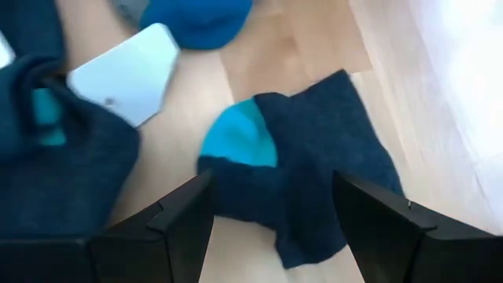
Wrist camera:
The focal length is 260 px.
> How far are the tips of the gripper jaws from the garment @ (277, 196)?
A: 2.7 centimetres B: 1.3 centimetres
A
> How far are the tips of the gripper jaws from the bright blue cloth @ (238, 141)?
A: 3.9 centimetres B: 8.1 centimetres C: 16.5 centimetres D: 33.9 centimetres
A
